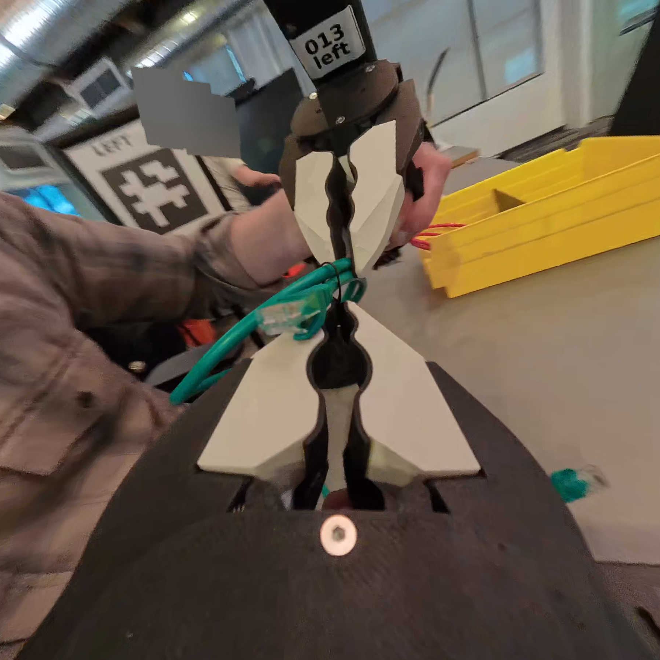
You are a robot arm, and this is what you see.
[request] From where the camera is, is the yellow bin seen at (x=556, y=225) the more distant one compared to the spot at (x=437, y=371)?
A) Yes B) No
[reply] A
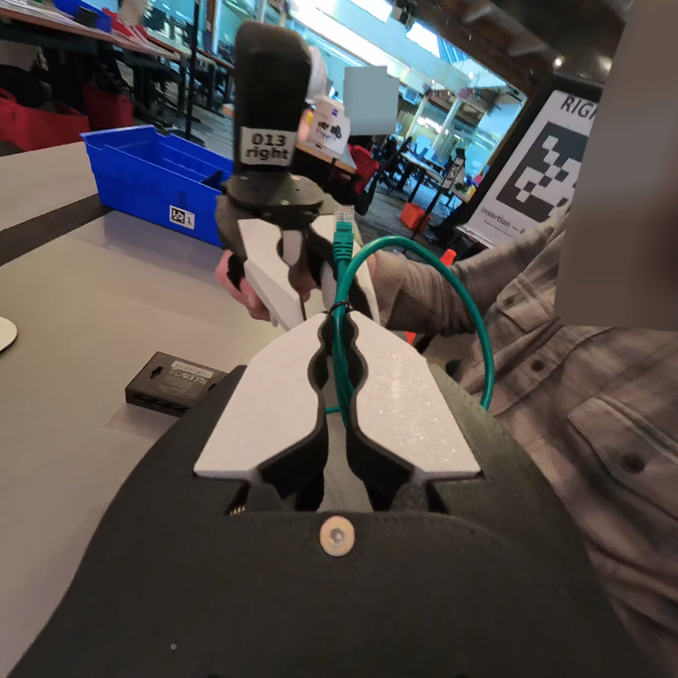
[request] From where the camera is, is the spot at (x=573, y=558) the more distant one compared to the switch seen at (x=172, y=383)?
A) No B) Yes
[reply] A
